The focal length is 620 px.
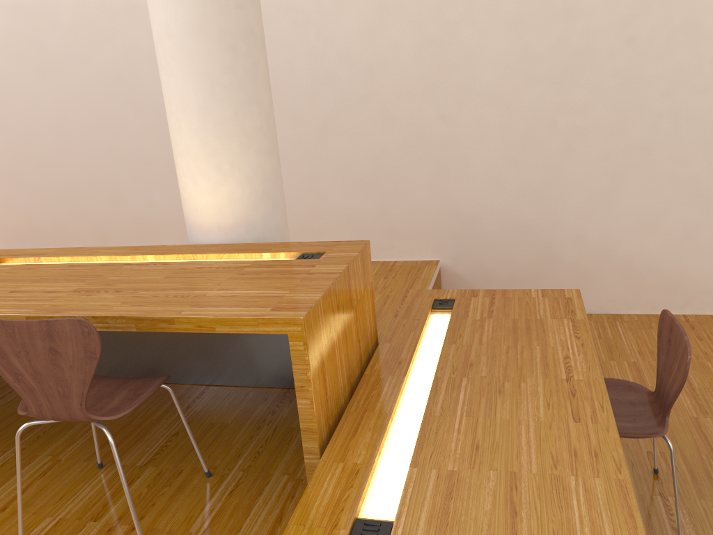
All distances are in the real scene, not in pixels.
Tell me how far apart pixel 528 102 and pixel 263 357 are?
7.39 ft

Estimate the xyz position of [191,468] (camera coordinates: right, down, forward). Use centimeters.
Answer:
(-54, 66, 204)

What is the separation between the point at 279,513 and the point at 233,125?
4.56 ft

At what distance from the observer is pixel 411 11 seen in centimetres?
366

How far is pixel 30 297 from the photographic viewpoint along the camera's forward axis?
1.96 m

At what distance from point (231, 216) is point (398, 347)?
32.6 inches

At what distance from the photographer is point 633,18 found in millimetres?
3396

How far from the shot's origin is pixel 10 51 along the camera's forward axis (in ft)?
14.4

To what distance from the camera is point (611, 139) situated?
3.61 metres

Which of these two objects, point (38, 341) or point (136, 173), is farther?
point (136, 173)

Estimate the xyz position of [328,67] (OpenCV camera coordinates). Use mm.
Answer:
(-173, -1258, 3880)

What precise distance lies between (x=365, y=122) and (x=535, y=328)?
2.08m

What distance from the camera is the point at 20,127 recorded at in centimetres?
456

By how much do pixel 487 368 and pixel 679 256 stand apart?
2294 mm

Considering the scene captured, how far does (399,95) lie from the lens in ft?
12.5

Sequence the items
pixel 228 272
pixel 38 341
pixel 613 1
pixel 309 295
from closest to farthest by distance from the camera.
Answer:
pixel 38 341
pixel 309 295
pixel 228 272
pixel 613 1

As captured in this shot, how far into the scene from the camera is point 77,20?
13.8 feet

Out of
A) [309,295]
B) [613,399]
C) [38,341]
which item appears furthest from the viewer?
[613,399]

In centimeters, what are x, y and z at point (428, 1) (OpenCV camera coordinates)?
(42, -156, 363)

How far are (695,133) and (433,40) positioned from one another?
1.58 meters

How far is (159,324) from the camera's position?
1692 millimetres

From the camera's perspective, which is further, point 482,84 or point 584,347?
point 482,84
